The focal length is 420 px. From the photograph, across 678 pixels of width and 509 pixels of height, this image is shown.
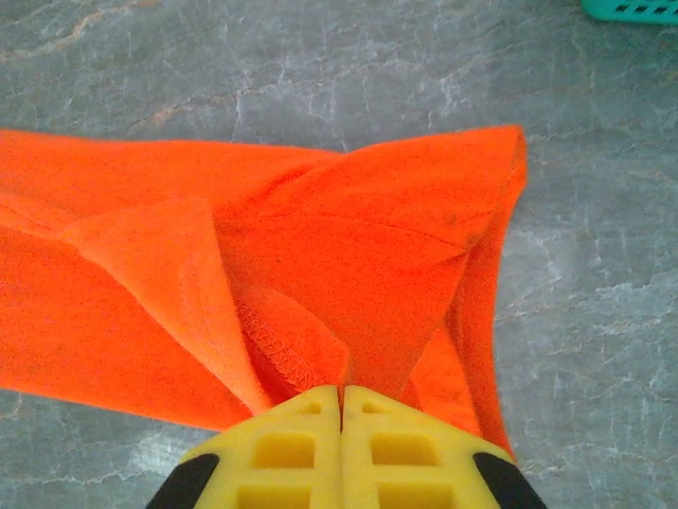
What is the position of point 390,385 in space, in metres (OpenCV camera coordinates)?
(0.026, 0.074, 0.229)

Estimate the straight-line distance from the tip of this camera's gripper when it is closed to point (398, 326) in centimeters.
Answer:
14.9

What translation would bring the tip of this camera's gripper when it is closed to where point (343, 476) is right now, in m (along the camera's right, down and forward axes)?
(0.000, -0.003, -0.034)

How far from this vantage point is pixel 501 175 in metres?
0.249

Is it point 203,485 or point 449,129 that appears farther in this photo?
point 449,129

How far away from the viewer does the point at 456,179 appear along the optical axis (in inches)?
9.86

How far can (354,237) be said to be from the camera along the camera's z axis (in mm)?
256

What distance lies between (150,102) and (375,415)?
1.030ft

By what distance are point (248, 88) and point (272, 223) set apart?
10.9 cm

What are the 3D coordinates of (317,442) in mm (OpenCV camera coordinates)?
(-4, 32, 69)

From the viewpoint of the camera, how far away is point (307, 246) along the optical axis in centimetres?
25.8

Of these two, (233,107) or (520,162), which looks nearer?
(520,162)

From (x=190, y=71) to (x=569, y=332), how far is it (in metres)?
0.317

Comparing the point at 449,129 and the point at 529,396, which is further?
the point at 449,129

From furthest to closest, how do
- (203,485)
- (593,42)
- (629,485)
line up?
(593,42) → (629,485) → (203,485)

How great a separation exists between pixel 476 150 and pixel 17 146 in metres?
0.335

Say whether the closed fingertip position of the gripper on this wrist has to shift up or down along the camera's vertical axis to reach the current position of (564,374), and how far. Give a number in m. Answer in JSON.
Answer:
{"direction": "down", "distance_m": 0.037}

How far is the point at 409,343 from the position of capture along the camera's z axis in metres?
0.236

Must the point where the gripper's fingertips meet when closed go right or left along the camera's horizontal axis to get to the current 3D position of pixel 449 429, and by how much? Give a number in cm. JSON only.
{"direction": "right", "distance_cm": 1.8}

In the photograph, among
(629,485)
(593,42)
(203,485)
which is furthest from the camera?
(593,42)

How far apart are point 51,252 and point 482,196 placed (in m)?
0.293

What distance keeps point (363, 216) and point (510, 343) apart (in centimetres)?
11.6

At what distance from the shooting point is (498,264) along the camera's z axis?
0.814ft

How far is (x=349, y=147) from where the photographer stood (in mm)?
282

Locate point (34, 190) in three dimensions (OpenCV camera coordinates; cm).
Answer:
(-22.5, -4.4, 29.8)

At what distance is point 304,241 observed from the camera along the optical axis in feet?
0.850

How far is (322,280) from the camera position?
0.821 feet
